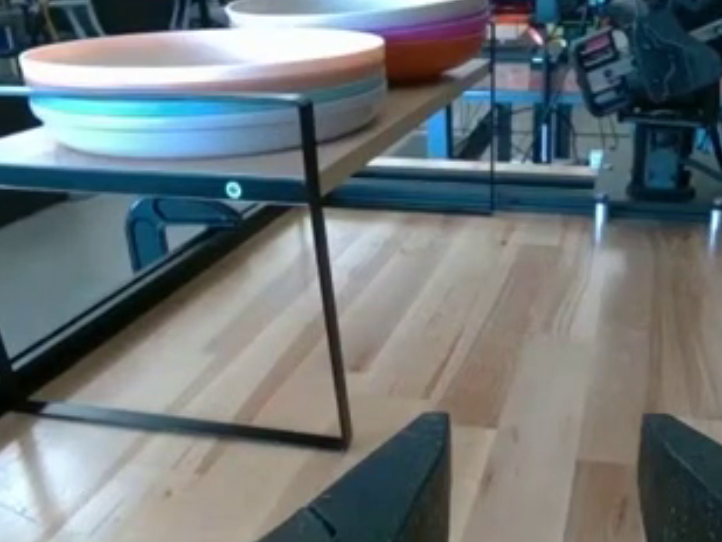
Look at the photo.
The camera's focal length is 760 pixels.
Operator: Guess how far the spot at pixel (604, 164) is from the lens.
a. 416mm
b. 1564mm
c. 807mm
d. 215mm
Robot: c. 807mm
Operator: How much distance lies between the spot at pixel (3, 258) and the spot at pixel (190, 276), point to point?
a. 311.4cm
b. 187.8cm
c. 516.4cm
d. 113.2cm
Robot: a. 311.4cm
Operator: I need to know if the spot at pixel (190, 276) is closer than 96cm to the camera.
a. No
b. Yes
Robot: b. Yes
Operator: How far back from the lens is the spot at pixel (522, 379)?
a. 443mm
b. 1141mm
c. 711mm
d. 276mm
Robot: a. 443mm
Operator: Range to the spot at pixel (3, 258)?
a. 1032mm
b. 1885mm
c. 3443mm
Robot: c. 3443mm
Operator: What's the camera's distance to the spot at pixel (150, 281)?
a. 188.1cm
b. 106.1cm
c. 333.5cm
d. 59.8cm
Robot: d. 59.8cm
